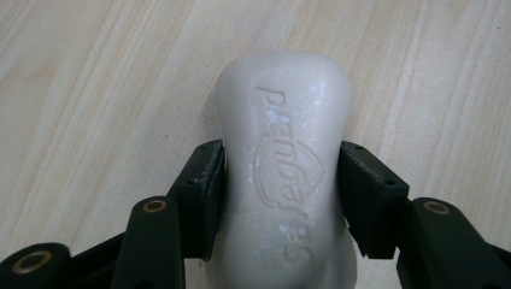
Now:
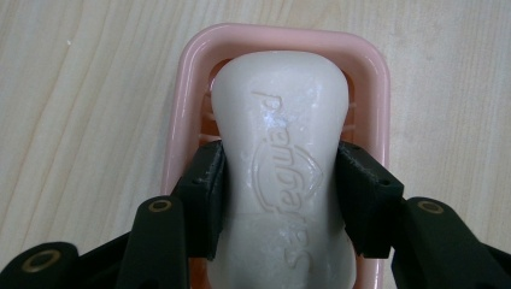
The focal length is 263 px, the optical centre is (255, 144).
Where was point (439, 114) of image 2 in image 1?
out of view
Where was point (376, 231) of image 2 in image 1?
on the gripper
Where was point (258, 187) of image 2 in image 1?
moved
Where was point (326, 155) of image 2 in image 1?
moved
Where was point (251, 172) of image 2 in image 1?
moved
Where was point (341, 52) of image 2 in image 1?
out of view
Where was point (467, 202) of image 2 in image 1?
out of view
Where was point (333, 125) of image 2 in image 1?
moved
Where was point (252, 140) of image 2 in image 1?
moved
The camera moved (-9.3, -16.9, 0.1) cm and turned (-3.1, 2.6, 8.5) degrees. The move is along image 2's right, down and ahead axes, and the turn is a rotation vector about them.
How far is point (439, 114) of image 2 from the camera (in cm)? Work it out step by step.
Same point in image 1: out of view, so can't triangulate
Depth ≈ 13.4 cm
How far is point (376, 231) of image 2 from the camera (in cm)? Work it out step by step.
Same point in image 1: it moves with the camera, so can't triangulate
Depth ≈ 7.0 cm
